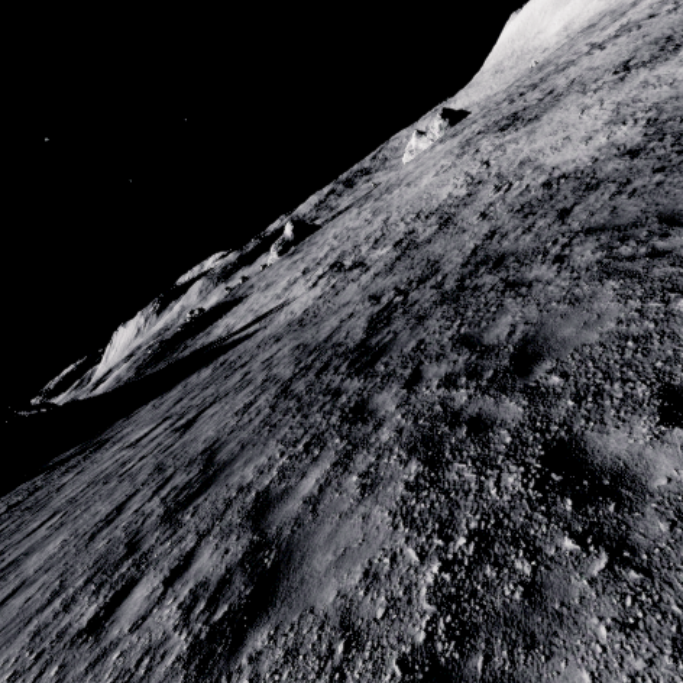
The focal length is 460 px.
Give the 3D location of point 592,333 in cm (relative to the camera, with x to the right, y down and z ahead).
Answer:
(313, -10, 563)

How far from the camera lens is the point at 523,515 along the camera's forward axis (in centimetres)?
367

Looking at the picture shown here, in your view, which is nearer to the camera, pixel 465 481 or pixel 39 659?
pixel 465 481

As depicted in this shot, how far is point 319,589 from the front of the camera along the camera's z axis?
426 centimetres

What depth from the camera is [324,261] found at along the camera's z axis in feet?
136

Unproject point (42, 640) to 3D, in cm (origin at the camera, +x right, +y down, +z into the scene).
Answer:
(-389, 390, 643)

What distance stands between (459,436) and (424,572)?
71.4 inches

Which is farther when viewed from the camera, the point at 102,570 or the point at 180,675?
the point at 102,570

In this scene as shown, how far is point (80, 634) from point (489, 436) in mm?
5536

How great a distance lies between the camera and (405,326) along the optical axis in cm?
1073

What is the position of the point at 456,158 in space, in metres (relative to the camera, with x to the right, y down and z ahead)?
(11.32, -17.96, 44.11)

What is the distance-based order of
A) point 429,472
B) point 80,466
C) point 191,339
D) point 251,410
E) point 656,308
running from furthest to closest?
1. point 191,339
2. point 80,466
3. point 251,410
4. point 656,308
5. point 429,472

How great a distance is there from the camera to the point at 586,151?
16847mm

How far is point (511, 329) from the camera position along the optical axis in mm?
7161

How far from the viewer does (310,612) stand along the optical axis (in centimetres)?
406

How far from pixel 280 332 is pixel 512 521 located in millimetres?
19036

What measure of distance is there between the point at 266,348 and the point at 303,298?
387 inches

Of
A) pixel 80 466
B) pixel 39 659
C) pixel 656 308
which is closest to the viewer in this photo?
pixel 656 308

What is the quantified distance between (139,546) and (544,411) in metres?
6.43

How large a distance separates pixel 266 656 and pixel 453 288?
9.15 m

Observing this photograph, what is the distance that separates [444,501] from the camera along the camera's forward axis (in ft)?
14.3

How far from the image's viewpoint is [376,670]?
3206mm

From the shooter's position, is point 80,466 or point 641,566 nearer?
point 641,566
